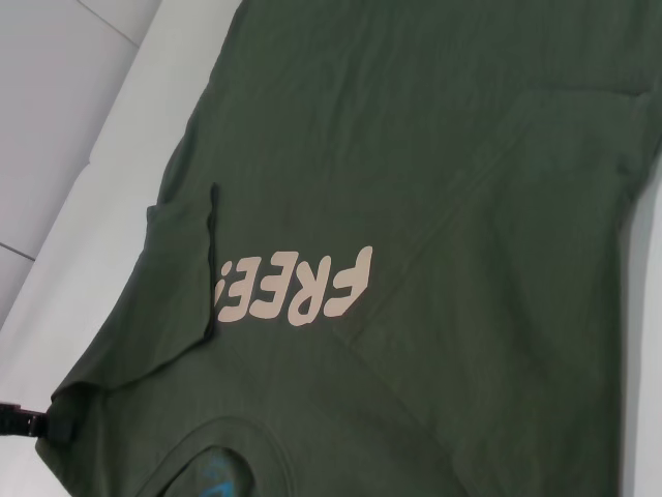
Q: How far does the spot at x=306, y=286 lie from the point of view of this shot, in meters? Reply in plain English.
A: Relative to the camera, the spot at x=306, y=286 sits at a depth of 0.428 meters.
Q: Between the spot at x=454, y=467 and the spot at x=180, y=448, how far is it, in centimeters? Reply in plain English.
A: A straight line from the spot at x=180, y=448 to the spot at x=454, y=467 would be 22.7 centimeters long.
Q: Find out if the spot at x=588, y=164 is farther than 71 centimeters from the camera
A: No
